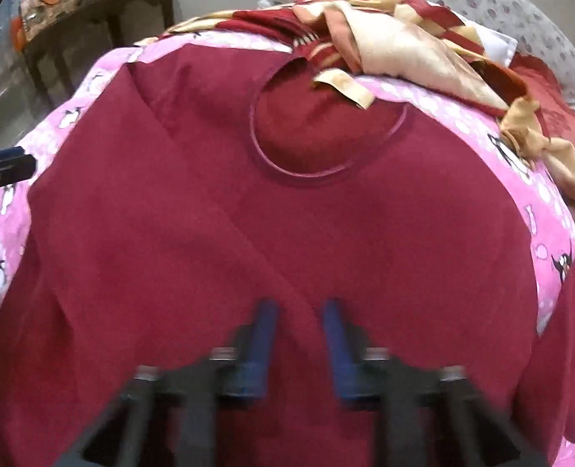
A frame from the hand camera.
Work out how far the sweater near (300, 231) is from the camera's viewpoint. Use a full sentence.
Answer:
The estimated depth of the sweater near (300, 231) from the camera is 132 millimetres.
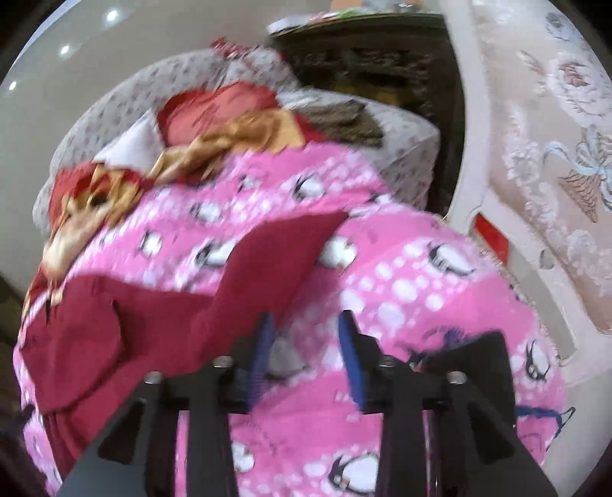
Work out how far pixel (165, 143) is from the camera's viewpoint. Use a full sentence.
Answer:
The estimated depth of pixel (165, 143) from the camera is 646 millimetres.
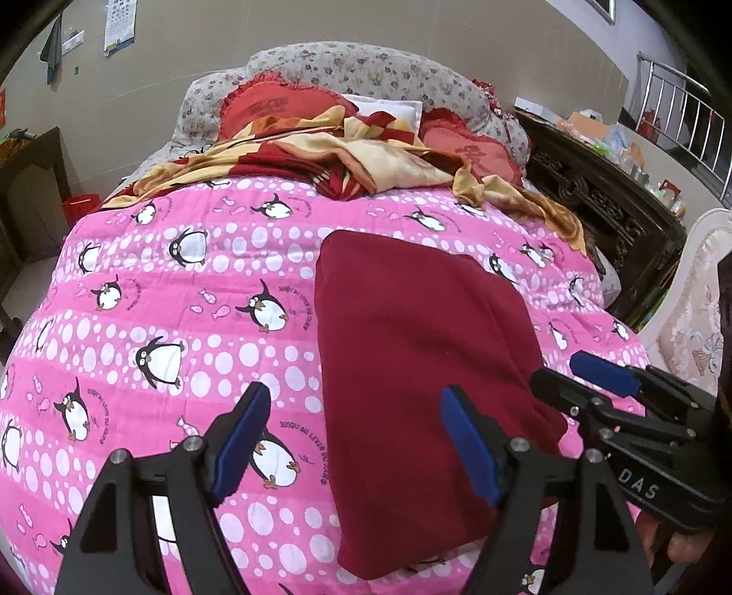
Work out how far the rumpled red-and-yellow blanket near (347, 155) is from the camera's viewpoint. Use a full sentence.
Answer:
The estimated depth of the rumpled red-and-yellow blanket near (347, 155) from the camera is 342 millimetres.
